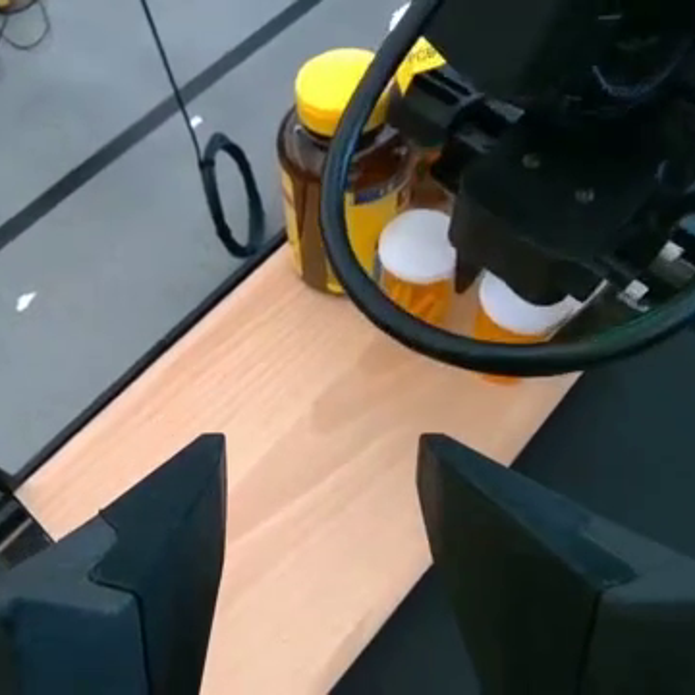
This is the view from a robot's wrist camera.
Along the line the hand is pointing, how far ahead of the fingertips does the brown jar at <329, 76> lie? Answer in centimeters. 22.9 centimeters
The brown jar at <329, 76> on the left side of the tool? no
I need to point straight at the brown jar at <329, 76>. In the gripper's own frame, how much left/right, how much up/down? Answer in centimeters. 2.0 centimeters right / 7.8 centimeters up
